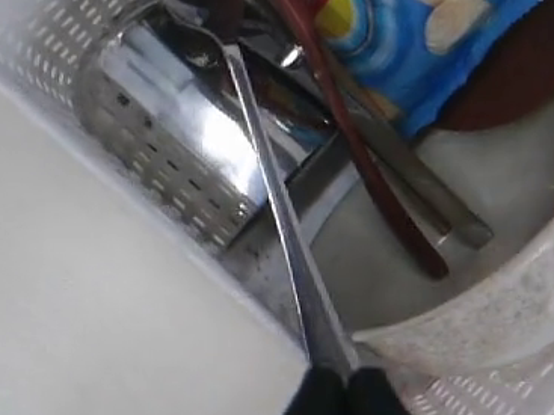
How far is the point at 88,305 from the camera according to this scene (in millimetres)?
310

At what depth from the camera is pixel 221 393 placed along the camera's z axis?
30.6 cm

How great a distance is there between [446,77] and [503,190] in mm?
67

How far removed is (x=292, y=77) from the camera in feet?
0.852

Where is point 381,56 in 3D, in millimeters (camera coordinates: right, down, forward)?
(35, -50, 249)

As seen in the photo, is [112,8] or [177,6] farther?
[112,8]

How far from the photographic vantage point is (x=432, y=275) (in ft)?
0.992

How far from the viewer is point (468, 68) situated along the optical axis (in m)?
0.239

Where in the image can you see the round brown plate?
(532, 47)

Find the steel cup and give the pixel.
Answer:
(168, 107)

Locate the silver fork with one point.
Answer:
(277,193)

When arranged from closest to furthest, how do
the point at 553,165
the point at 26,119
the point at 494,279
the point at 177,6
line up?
the point at 494,279 < the point at 177,6 < the point at 553,165 < the point at 26,119

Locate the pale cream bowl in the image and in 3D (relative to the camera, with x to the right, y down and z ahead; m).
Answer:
(523, 305), at (0.070, 0.028, 0.209)

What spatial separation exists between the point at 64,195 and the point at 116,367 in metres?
0.074

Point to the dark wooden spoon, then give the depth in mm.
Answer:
(357, 159), 263 mm

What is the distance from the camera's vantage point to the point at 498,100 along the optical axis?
26.0cm

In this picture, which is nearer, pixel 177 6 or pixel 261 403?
pixel 177 6

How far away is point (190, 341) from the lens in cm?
30.8

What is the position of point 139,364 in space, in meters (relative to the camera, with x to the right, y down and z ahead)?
(-0.056, 0.064, 0.307)

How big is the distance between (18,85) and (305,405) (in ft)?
0.570

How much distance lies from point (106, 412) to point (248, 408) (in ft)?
0.187

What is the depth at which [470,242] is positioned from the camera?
298 millimetres
